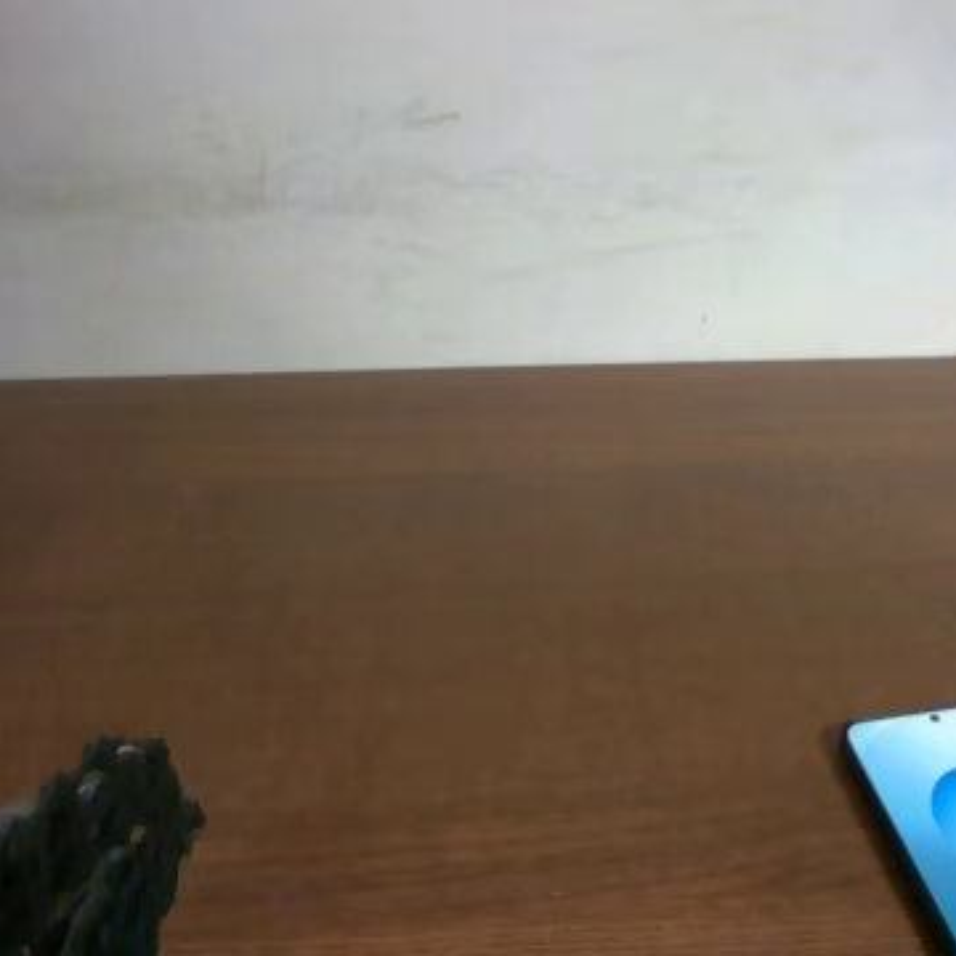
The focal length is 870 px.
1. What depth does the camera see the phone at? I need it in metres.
0.305 metres
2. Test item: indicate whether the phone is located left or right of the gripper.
Right
